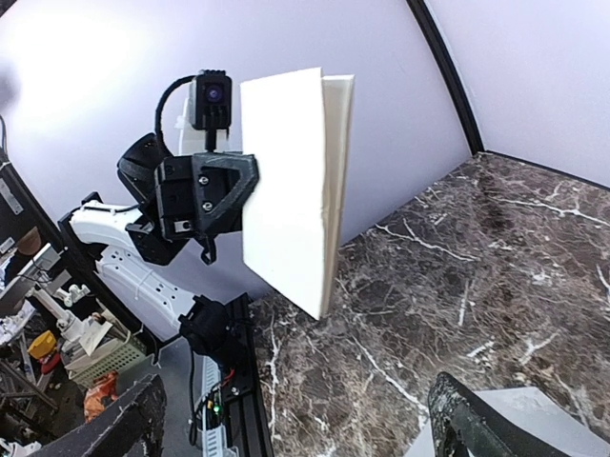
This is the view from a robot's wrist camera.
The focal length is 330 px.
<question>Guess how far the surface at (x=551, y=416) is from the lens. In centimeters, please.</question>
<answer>22.2 cm</answer>
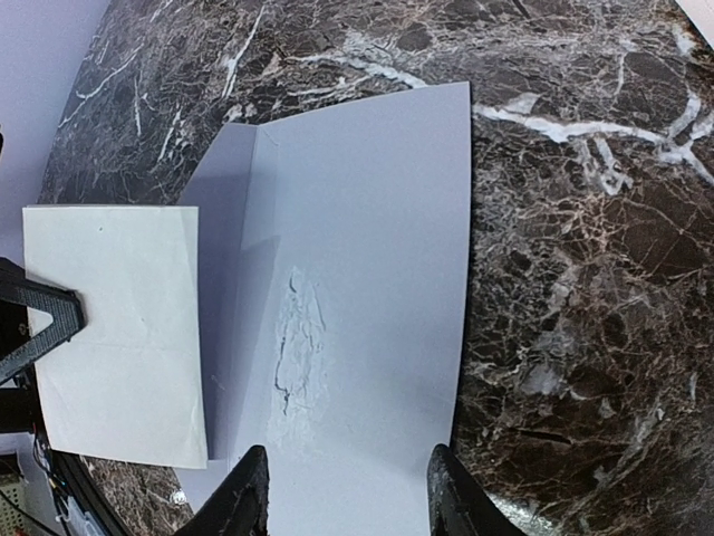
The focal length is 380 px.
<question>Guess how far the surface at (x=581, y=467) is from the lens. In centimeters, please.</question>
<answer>9.6 cm</answer>
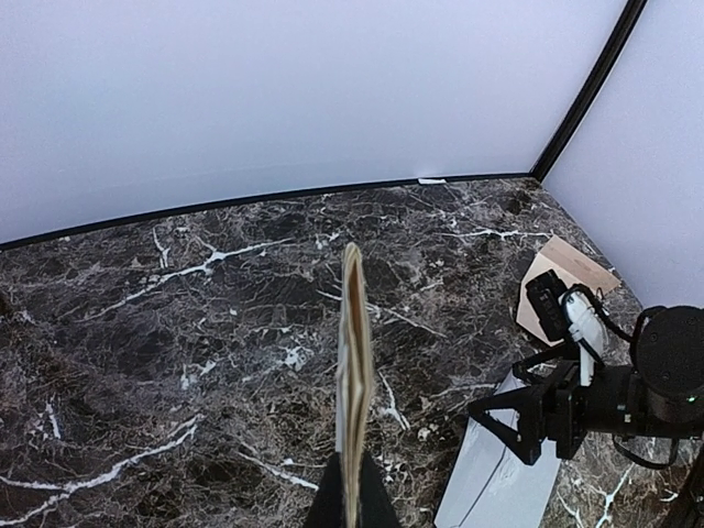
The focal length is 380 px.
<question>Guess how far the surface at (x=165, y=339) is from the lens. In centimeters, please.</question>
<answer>36.4 cm</answer>
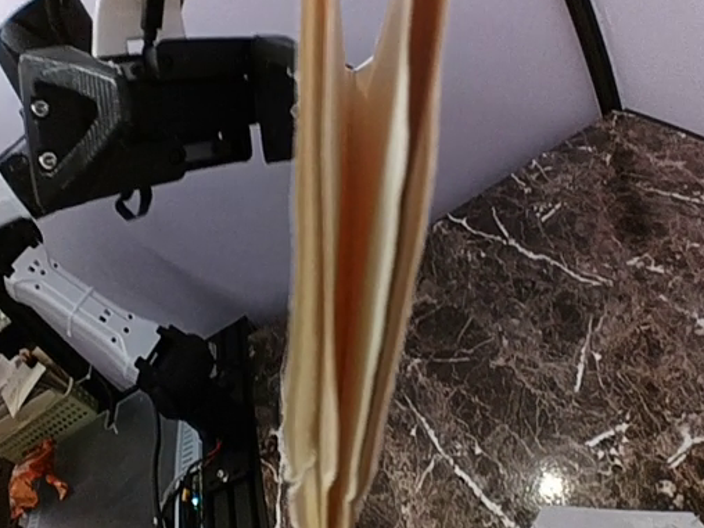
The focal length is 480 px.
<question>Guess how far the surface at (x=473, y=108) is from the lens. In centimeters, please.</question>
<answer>68.1 cm</answer>
